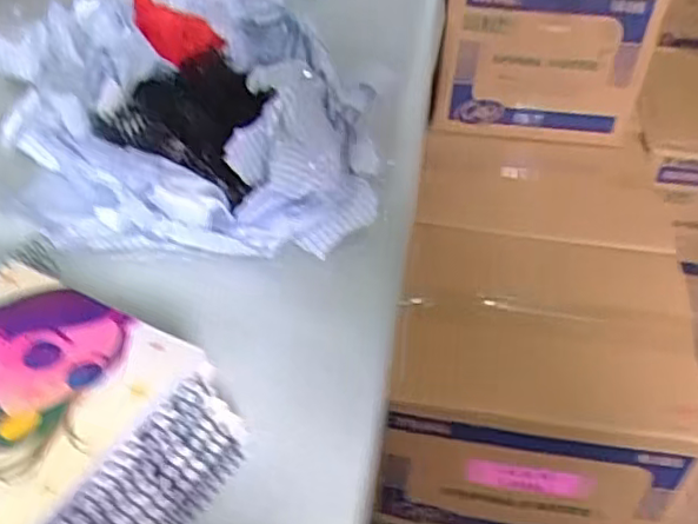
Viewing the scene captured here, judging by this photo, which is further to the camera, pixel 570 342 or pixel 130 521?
pixel 570 342

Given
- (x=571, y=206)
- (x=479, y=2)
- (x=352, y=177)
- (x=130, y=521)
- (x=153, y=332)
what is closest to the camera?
(x=130, y=521)

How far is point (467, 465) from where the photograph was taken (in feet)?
3.034

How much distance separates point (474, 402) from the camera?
2.774ft

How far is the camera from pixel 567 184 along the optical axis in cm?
122.0

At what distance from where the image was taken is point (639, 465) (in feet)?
2.866

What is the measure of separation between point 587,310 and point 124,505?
76.9 cm

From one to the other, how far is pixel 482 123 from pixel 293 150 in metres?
0.789

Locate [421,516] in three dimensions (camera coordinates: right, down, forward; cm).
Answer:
(10.3, 36.0, 102.3)

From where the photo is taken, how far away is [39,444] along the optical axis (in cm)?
31.9

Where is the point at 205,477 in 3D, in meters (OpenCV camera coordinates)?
(-0.074, 0.111, 0.368)

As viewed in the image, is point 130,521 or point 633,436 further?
point 633,436

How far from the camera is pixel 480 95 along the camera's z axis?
1224 millimetres

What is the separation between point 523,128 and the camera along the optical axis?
1244 millimetres

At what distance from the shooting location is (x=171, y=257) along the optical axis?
1.697ft

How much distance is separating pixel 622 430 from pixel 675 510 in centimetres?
17.6

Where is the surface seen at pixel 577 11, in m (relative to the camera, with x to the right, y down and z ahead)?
(0.349, -0.384, 1.118)

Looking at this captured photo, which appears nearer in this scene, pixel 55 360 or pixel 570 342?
pixel 55 360

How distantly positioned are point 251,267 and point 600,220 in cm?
90.7

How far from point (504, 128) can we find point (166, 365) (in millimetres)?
996

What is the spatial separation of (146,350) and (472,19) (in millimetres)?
917

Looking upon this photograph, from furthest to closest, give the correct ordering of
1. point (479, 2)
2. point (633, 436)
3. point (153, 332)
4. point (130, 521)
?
point (479, 2) > point (633, 436) > point (153, 332) > point (130, 521)

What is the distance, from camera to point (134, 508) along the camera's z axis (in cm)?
33.2
